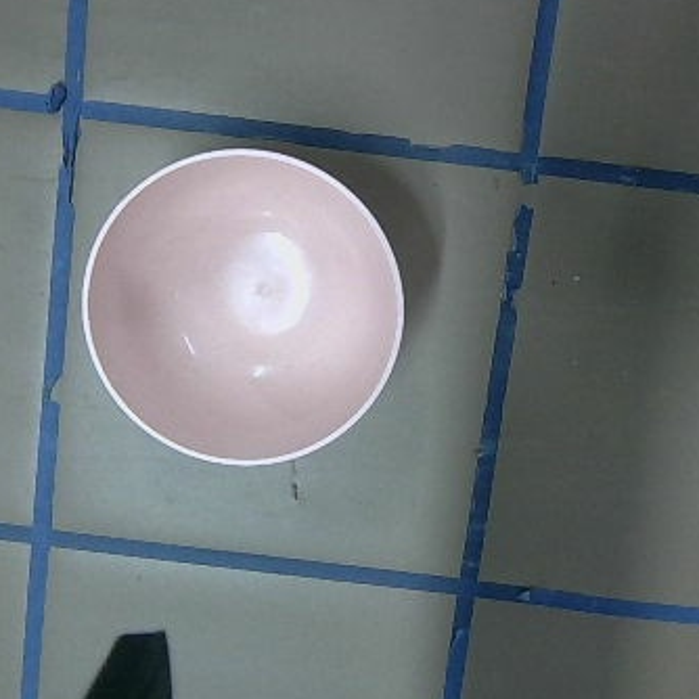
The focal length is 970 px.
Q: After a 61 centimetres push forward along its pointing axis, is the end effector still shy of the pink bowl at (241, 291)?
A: Nope.
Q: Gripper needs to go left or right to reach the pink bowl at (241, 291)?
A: Left.
